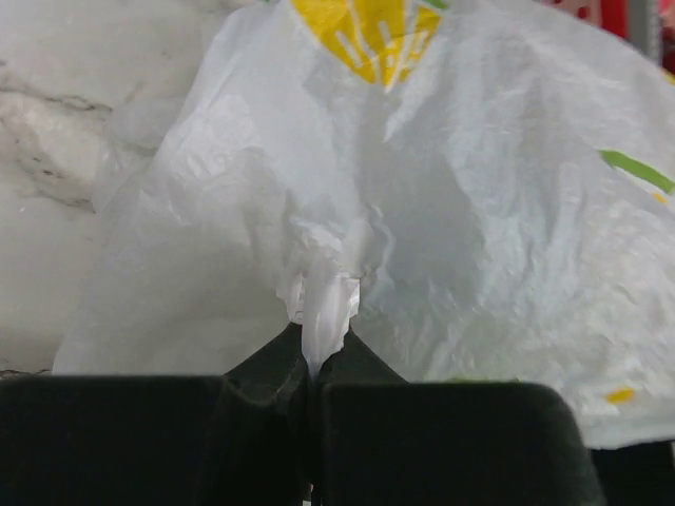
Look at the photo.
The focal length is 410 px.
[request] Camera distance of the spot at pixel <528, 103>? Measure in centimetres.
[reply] Approximately 17 cm.
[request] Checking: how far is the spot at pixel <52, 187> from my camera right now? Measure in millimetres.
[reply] 157 mm from the camera.
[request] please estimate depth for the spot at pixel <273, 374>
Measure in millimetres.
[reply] 83 mm or so.
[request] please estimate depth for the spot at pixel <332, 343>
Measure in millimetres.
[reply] It's 103 mm away.
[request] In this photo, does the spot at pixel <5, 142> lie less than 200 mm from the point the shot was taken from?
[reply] Yes
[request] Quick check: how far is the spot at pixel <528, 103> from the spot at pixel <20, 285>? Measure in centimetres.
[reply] approx 22 cm
